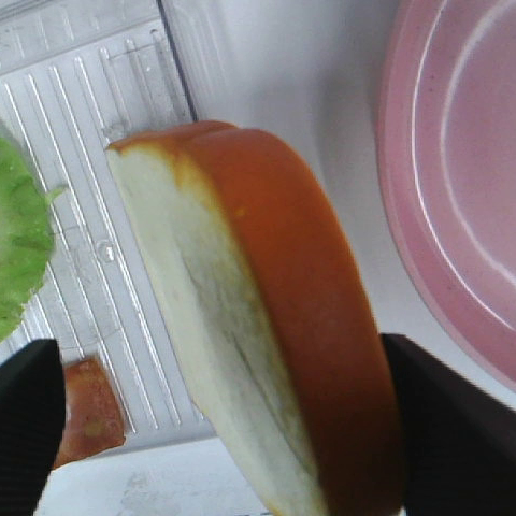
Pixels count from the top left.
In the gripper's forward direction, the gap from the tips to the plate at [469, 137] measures 3.3 inches.
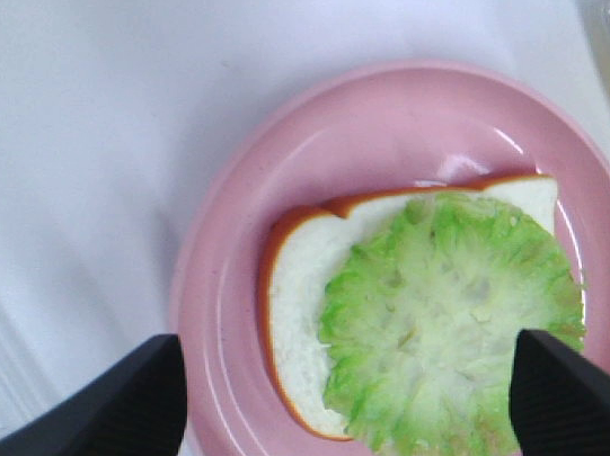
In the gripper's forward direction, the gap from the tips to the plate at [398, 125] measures 5.5 inches.
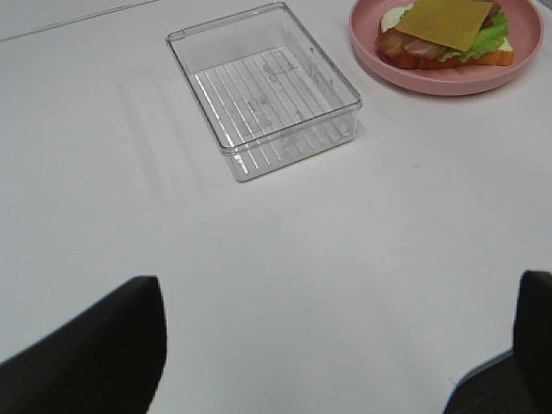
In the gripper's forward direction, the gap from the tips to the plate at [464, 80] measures 16.2 inches.
